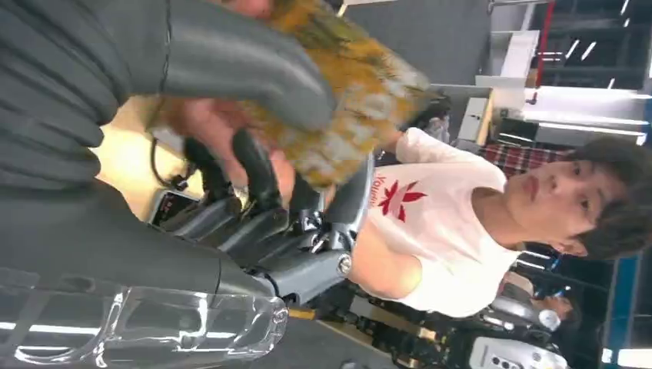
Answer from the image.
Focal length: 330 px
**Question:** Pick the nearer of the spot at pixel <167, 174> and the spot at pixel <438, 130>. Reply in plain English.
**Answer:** Of the spot at pixel <167, 174> and the spot at pixel <438, 130>, nearest the camera position is the spot at pixel <167, 174>.

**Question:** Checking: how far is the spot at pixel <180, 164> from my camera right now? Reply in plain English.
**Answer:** From the viewpoint of this photo, the spot at pixel <180, 164> is 46.5 cm away.

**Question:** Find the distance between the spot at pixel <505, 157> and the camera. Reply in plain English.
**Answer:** The estimated depth of the spot at pixel <505, 157> from the camera is 178.5 cm.

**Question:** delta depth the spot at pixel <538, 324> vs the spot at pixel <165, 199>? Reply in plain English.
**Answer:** How much farther the spot at pixel <538, 324> is than the spot at pixel <165, 199> from the camera: 113.3 cm.

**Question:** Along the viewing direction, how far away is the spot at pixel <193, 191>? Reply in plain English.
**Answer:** In camera coordinates, the spot at pixel <193, 191> has a depth of 48.4 cm.

